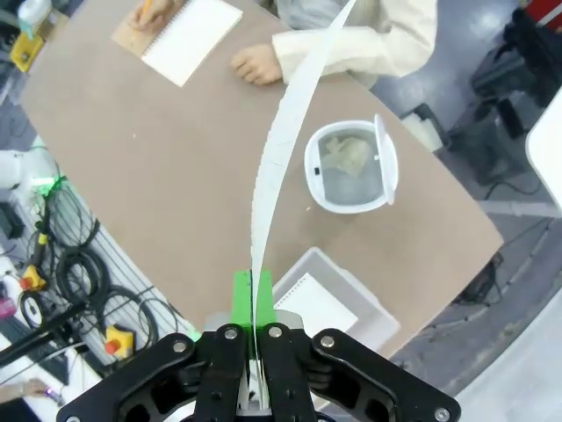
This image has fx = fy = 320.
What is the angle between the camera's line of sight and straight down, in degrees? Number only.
9

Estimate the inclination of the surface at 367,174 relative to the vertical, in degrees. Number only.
20

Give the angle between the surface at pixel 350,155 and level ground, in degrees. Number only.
19

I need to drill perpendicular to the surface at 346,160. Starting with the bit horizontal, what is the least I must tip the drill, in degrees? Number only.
68

